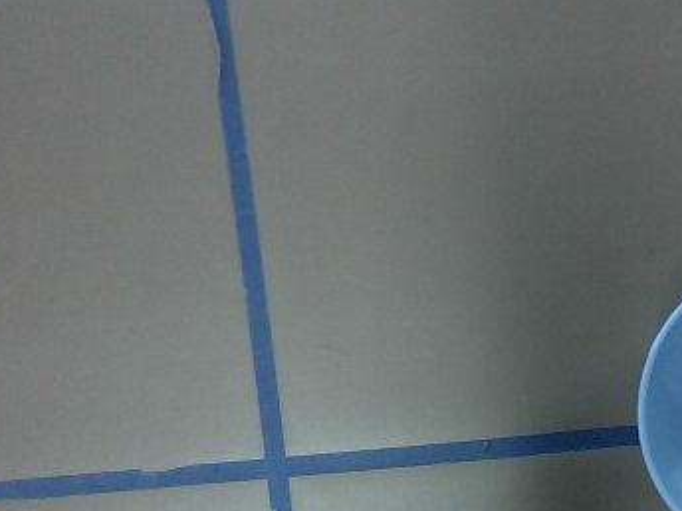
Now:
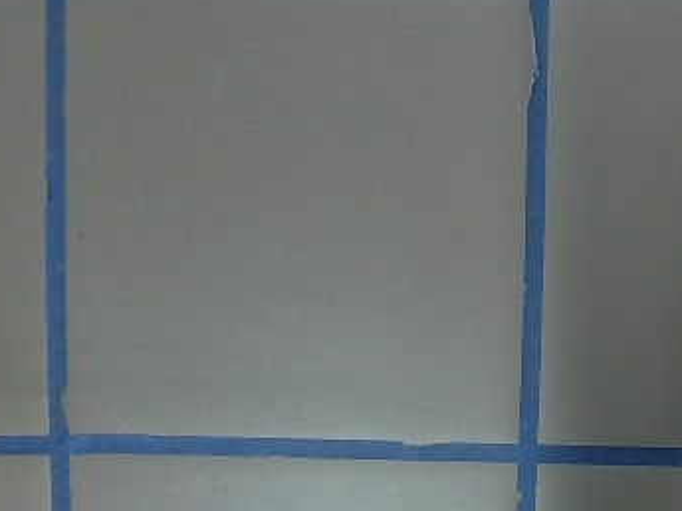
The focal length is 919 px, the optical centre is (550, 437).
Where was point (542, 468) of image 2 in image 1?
[294, 481]
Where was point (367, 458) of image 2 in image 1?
[105, 492]
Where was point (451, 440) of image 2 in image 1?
[191, 463]
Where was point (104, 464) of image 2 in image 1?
out of view
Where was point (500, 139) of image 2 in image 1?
[198, 134]
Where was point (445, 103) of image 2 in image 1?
[133, 102]
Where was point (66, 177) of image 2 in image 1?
out of view
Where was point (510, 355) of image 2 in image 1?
[242, 365]
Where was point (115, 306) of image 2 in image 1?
out of view
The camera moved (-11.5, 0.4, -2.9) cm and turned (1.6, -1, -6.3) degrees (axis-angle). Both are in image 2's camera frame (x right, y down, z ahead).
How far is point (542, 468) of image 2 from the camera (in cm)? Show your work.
Same point in image 1: (294, 481)
Lens distortion: small
Without the rotation = (294, 481) rotated by (-1.6, 1, 6.3) degrees = (306, 479)
Parallax in x = 306 - 542 = -236 px
Pixels from centre = 306 - 550 = -244 px
Depth = (focal length × move right - pixels from centre × move ahead) / parallax = (919 × (-11.5) - (-244) × (-2.9)) / (-236) = (-10568.5 - 707.6) / (-236) = -11276.1 / (-236) = 47.8 cm
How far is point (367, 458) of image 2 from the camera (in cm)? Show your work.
Same point in image 1: (105, 492)
Lens distortion: small
Without the rotation = (105, 492) rotated by (-1.6, 1, 6.3) degrees = (119, 469)
Parallax in x = 119 - 367 = -248 px
Pixels from centre = 119 - 550 = -431 px
Depth = (focal length × move right - pixels from centre × move ahead) / parallax = (919 × (-11.5) - (-431) × (-2.9)) / (-248) = (-10568.5 - 1249.9) / (-248) = -11818.4 / (-248) = 47.7 cm
